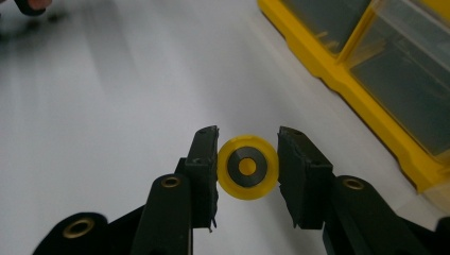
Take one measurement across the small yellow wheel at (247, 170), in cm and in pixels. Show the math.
Real size ≈ 2.4 cm
Endpoints: (247, 135), (247, 199)
Size in pixels = 199 - 135 = 64 px
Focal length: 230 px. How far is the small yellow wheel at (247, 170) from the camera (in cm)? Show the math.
Depth = focal length * real size / size in pixels = 230 * 2.4 / 64 = 8.6 cm
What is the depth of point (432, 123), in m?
0.17
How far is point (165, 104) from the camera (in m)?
0.24
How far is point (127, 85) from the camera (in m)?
0.25
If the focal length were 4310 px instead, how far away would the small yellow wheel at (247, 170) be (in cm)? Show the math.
Depth = focal length * real size / size in pixels = 4310 * 2.4 / 64 = 161.6 cm
